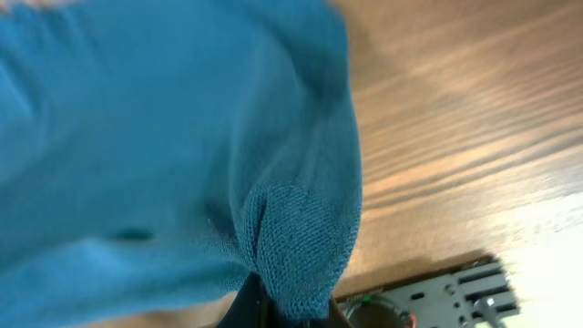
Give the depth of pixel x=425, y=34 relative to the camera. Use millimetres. 340 millimetres
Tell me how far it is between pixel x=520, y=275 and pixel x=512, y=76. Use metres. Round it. 0.22 metres
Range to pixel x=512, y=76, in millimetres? 322 millimetres
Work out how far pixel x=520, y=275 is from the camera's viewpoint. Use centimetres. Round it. 33 centimetres
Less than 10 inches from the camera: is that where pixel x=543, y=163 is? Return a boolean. false
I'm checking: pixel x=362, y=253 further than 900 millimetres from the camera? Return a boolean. false
